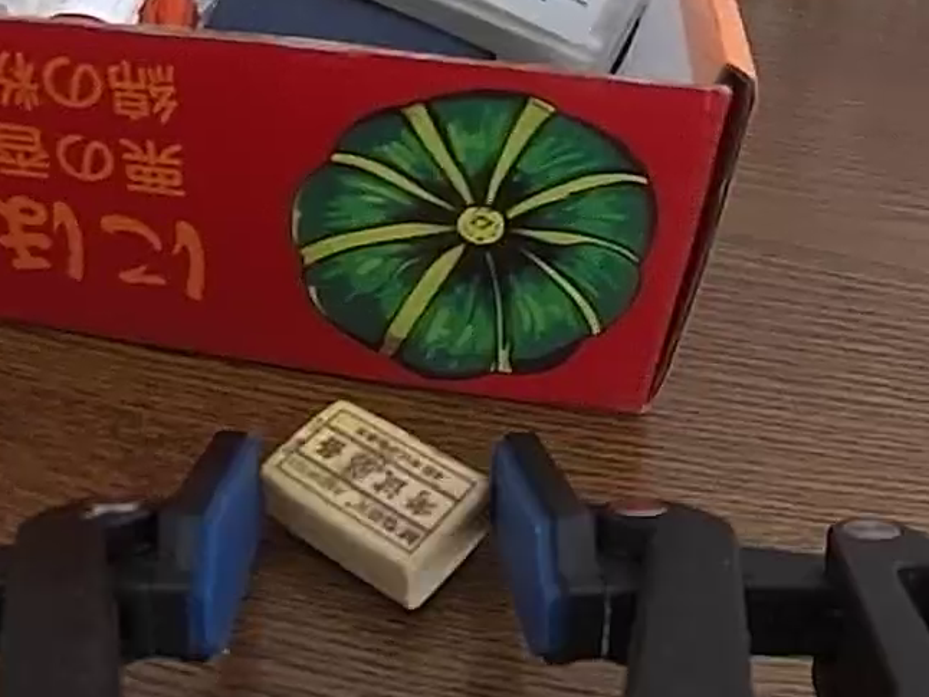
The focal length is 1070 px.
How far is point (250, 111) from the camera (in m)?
0.169
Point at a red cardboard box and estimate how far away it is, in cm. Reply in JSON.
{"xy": [88, 176], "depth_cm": 18.2}
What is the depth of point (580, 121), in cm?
16.1
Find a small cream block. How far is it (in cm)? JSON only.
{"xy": [378, 502], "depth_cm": 15.1}
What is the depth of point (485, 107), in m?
0.162
